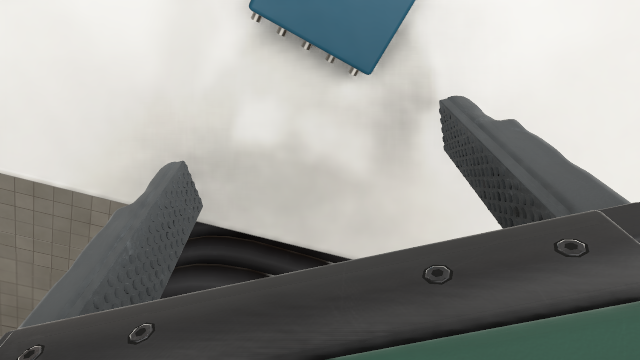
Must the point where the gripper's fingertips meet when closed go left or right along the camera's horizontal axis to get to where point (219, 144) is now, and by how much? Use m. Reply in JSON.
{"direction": "left", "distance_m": 0.047}

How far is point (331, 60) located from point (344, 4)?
2.9 centimetres

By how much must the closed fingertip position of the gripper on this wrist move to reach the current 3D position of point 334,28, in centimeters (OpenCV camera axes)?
(0.8, -4.9, -1.8)

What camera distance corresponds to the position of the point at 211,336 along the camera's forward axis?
67 millimetres

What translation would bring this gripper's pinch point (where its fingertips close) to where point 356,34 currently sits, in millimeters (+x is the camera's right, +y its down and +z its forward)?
(17, -47, -17)

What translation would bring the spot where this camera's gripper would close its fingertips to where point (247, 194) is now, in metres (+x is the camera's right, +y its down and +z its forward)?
(-0.036, 0.018, 0.038)

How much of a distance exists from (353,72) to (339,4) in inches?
1.33

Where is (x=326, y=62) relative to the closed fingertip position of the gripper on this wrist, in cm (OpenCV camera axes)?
(0.5, -4.2, 0.6)

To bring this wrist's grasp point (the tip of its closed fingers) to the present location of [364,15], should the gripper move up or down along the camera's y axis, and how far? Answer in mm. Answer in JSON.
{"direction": "up", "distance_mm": 53}

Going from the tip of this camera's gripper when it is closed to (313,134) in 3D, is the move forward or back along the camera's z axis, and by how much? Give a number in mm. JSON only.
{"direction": "forward", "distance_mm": 22}

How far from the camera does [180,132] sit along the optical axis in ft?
0.68

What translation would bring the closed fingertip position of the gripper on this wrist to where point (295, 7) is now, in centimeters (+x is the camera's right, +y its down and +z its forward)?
(-0.7, -5.6, -2.2)

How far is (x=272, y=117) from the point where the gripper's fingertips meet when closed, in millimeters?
33

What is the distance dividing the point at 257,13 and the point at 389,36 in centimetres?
5.3

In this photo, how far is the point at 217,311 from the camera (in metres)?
0.07

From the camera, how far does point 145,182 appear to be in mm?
219

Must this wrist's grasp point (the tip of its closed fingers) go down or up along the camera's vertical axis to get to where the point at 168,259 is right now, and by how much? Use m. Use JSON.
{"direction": "down", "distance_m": 0.039}

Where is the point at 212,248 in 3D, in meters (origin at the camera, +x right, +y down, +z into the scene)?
(-0.089, 0.057, 0.354)

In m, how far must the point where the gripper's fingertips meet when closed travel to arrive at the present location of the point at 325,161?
0.03

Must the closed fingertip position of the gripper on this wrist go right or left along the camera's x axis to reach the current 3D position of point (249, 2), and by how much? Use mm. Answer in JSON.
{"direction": "left", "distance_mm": 27}
